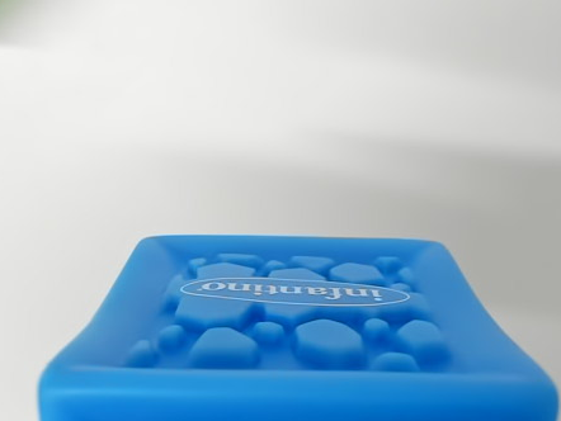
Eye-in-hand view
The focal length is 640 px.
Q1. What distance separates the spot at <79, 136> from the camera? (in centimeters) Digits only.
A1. 23.7

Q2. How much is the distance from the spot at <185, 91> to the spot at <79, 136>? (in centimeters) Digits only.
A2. 4.2

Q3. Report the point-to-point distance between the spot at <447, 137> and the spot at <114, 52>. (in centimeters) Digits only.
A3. 12.1

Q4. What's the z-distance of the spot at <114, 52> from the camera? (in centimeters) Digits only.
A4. 23.0

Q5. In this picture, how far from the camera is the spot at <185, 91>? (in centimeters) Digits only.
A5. 23.2

